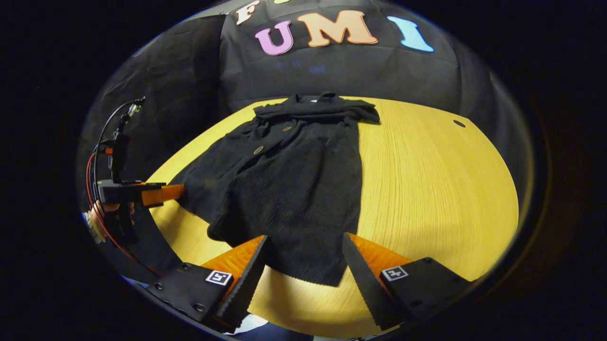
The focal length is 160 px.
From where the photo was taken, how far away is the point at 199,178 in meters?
0.25

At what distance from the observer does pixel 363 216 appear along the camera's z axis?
0.548 ft

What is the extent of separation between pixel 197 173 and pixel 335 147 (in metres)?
0.27

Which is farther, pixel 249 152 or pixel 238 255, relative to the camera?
pixel 249 152

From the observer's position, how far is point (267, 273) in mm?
133

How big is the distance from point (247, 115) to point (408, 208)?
1.949ft

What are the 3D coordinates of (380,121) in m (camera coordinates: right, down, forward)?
(0.201, -0.186, 0.329)

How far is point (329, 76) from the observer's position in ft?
1.97

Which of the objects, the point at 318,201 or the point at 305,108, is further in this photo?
the point at 305,108

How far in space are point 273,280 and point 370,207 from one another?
14.3 cm

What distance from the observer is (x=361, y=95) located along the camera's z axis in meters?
0.62

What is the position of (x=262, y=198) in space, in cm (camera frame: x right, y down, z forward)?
(-4.6, 1.7, 18.7)

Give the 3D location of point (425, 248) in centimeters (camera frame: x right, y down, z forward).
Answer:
(13.8, 8.0, 11.7)

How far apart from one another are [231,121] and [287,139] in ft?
1.25

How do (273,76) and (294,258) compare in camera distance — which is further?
(273,76)

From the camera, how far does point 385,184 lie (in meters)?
0.19

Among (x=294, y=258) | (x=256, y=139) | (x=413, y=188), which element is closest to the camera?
(x=294, y=258)

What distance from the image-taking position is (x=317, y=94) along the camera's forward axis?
0.70 metres

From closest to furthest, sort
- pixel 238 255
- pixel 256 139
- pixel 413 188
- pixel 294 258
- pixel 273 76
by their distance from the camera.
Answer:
pixel 238 255 < pixel 294 258 < pixel 413 188 < pixel 256 139 < pixel 273 76

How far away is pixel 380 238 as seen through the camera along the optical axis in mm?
143

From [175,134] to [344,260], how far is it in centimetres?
130.0

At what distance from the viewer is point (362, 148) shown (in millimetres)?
255

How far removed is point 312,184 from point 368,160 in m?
0.11
